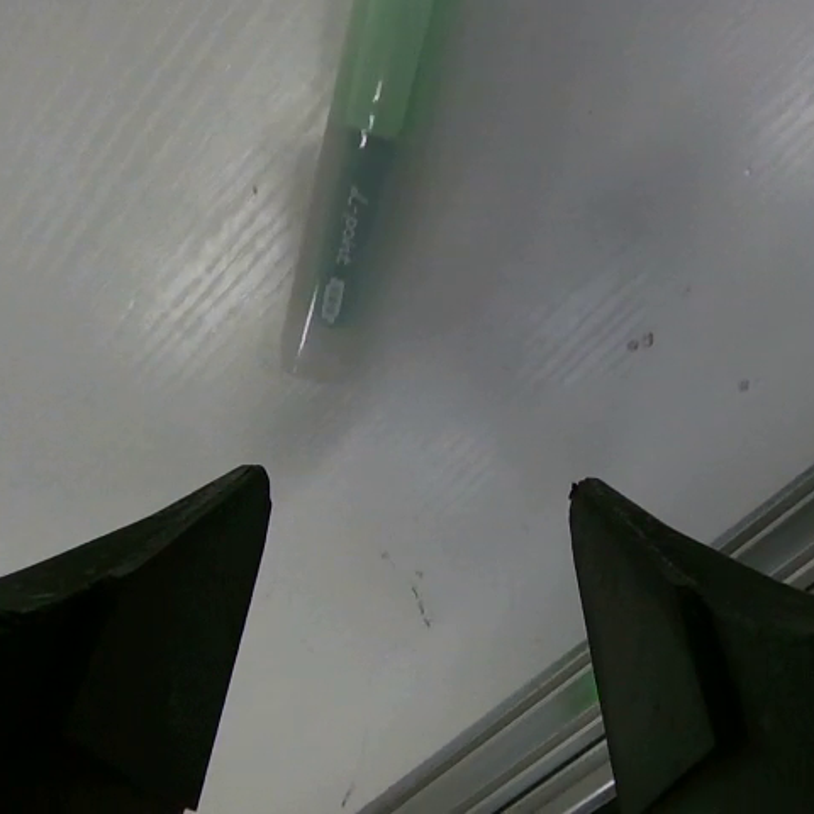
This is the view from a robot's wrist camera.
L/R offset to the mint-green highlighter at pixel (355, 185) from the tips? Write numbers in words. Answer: left two centimetres
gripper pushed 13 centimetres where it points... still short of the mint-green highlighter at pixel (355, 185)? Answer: no
